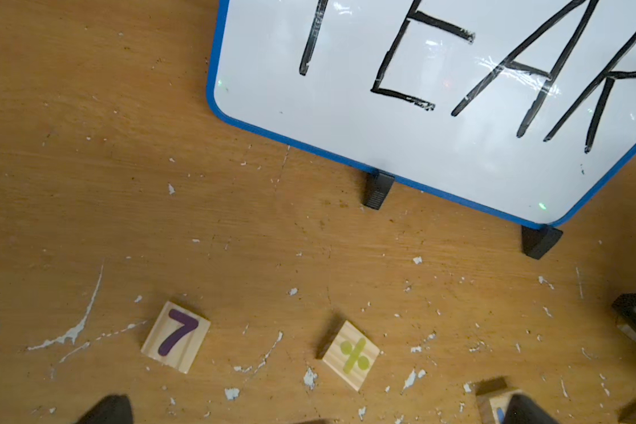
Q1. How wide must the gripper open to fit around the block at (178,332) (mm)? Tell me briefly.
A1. Maybe 29 millimetres.

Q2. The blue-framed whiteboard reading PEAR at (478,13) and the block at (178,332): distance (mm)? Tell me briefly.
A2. About 247 millimetres.

